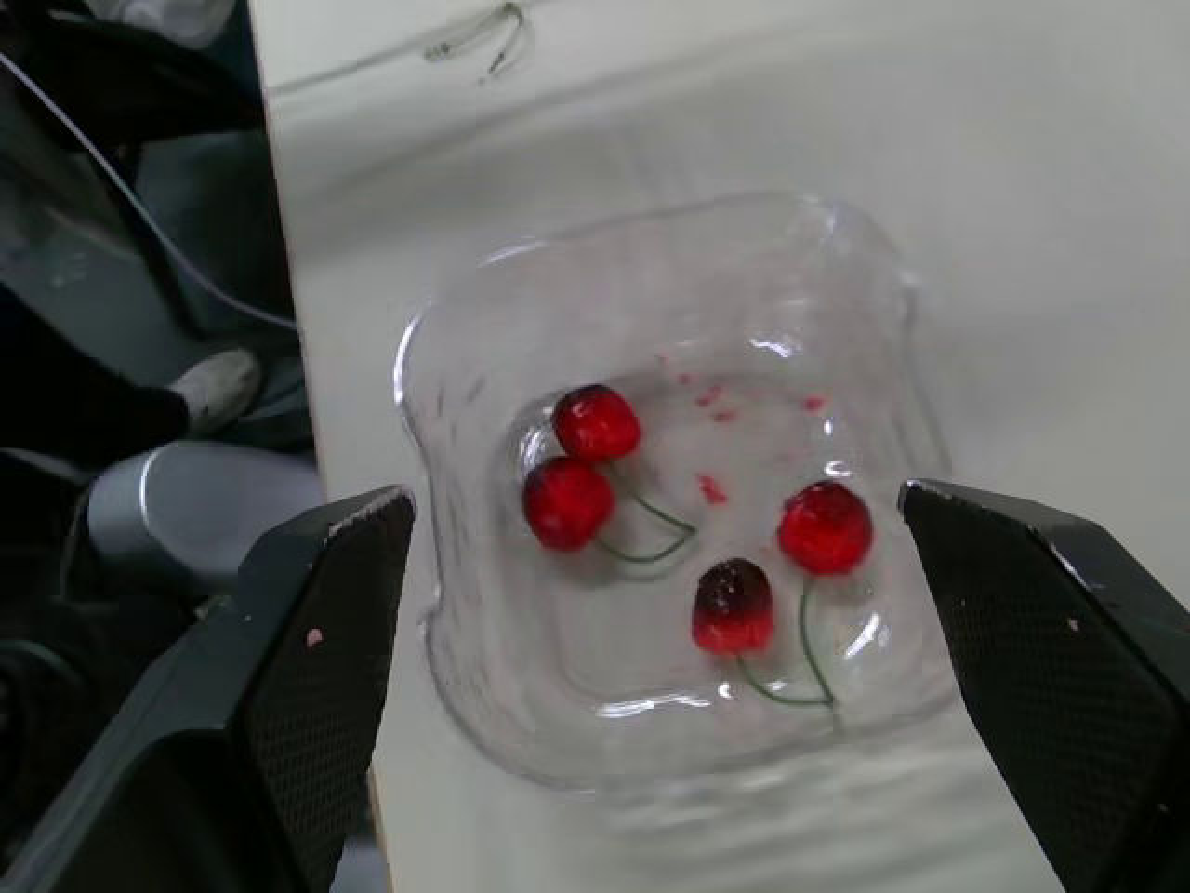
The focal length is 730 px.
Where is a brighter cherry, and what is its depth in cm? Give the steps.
Location: (824, 531)
Edges: (793, 497), (859, 562)
Span in the image = √((859 − 793)² + (562 − 497)²) = 93 px
Physical span ≈ 2.8 cm
Distance from the camera = focal length × physical span ÷ span in the image = 730 × 2.8 ÷ 93 = 22.0 cm
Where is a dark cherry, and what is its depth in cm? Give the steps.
Location: (733, 603)
Edges: (733, 559), (733, 655)
Span in the image = 655 − 559 = 96 px
Physical span ≈ 3.0 cm
Distance from the camera = focal length × physical span ÷ span in the image = 730 × 3.0 ÷ 96 = 22.8 cm
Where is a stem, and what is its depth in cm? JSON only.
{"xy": [746, 670], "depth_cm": 23.4}
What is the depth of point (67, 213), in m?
0.990
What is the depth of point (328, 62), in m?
0.363
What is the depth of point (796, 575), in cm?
24.2
